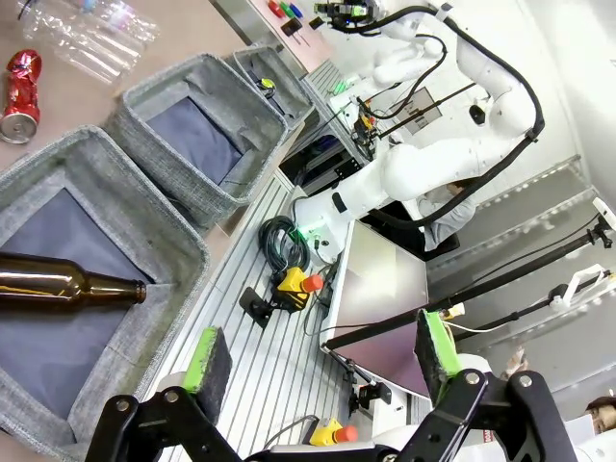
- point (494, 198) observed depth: 347.9 cm
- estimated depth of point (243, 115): 64.9 cm
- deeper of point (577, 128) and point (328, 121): Point (577, 128)
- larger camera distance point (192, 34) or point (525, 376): Point (192, 34)
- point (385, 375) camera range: 83.1 cm
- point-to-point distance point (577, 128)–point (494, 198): 125.5 cm
